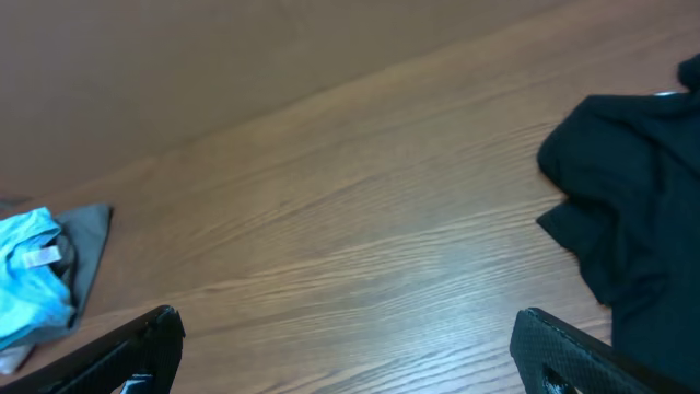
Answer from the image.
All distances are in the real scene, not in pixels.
the spot at x=325, y=66 → the spot at x=384, y=81 length: 0.12 metres
the spot at x=72, y=185 range from camera: 0.89 metres
sensor-to-spot at x=384, y=81 distance: 0.70 metres
depth to the spot at x=325, y=66: 0.71 metres
the spot at x=73, y=61 range from camera: 0.62 metres
dist the spot at x=254, y=128 to the spot at x=72, y=185: 0.53 metres
depth of the spot at x=277, y=127: 0.74 metres
